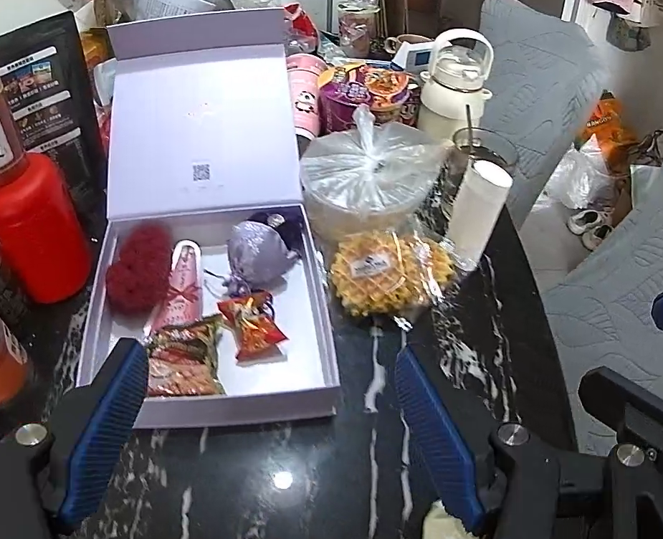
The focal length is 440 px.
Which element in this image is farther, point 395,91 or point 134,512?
point 395,91

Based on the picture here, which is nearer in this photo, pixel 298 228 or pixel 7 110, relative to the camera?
pixel 7 110

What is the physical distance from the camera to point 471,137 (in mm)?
514

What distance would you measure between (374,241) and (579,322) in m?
0.409

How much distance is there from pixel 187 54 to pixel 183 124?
0.349 ft

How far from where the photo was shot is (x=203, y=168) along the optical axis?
0.465 meters

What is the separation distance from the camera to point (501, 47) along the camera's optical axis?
2.576 feet

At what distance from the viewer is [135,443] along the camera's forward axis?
0.345 metres

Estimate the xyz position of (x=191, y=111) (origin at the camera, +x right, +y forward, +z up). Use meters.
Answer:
(-0.162, 0.474, 0.185)

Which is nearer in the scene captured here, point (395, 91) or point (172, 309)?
point (172, 309)

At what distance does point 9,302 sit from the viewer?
0.360 meters

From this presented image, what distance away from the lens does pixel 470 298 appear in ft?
1.587

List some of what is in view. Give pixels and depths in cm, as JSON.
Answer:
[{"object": "lavender sachet", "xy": [259, 254], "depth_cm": 43.3}, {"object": "open lavender gift box", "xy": [241, 416], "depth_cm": 35.6}, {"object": "pink ribboned packet", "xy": [182, 294], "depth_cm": 44.1}, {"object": "red bottle", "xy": [34, 226], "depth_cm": 35.1}, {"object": "black marble table", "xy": [241, 520], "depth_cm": 31.5}, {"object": "white jug", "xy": [456, 82], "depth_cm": 55.9}]

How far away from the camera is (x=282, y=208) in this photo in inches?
18.64

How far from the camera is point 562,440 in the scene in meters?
0.376

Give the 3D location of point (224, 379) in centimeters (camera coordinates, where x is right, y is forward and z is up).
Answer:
(-9.7, 39.4, -10.4)

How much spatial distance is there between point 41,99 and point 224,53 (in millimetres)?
236

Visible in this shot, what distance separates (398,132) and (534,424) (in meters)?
0.344
